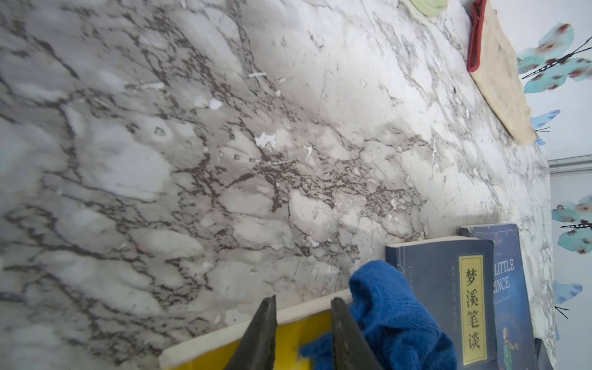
Query: Relative to the gripper, is the dark blue book at (441,281) on the left? Yes or no?
Result: no
Query: Would a 0.083 meters advance of the TCP along its approach vector fall short of the dark blue book at (441,281)? Yes or no?
Result: no
Query: how far away is the yellow cover at (298,339) from the camera in this shot
[meters] No need to be exact.
Result: 0.09
